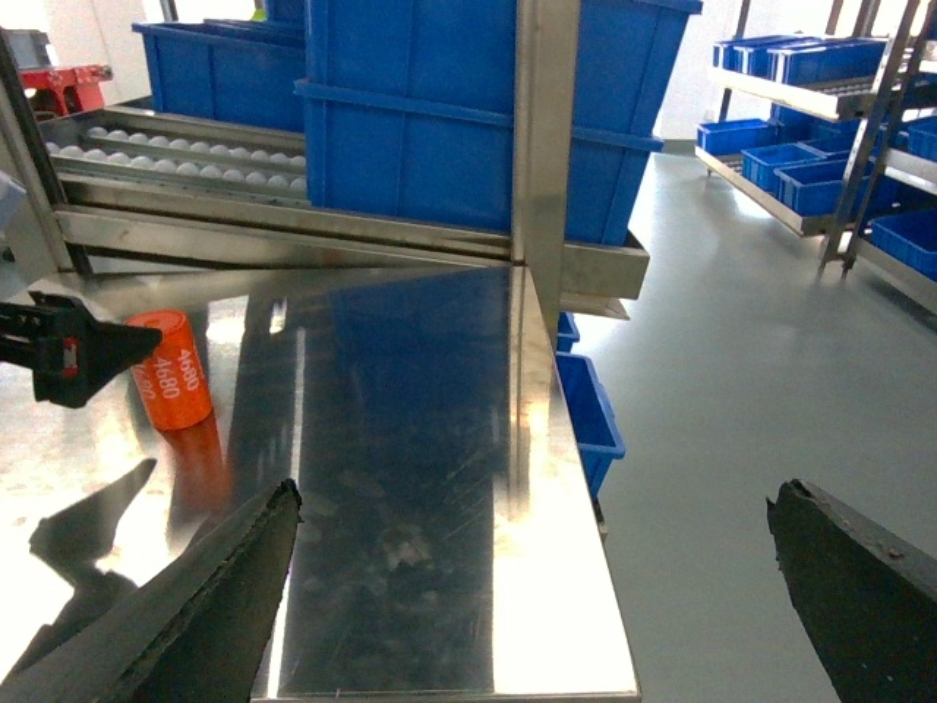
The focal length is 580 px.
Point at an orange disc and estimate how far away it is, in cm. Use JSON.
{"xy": [170, 377], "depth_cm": 43.6}
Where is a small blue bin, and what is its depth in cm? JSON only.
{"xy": [600, 440], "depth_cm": 118.0}
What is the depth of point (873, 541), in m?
0.08
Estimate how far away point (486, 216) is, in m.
0.83
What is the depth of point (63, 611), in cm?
31.8
